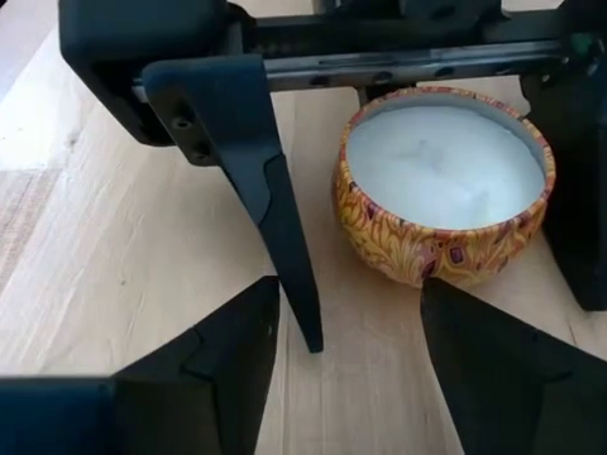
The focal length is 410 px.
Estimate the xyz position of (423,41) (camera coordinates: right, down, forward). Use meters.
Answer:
(0.035, -0.054, 0.119)

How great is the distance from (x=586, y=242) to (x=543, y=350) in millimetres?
70

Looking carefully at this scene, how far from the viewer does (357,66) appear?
118 millimetres

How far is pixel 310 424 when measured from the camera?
4.24 inches

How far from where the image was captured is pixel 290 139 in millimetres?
172

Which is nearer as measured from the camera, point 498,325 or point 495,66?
point 498,325

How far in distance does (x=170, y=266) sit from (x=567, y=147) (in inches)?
5.27

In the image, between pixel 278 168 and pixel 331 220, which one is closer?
pixel 278 168

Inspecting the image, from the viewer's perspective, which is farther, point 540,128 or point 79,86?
point 79,86

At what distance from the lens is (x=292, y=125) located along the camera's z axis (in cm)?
17.7

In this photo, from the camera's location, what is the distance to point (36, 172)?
170 millimetres

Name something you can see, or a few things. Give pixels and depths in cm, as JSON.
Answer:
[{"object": "cream-white holder", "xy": [445, 183], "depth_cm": 11.0}]

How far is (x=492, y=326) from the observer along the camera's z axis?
0.076 m

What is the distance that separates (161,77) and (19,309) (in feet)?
0.295

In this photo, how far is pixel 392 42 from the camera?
0.386 ft

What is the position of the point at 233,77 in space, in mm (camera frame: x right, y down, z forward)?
(-17, -36, 99)

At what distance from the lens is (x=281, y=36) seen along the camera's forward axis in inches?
4.55

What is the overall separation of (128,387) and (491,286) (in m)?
0.117
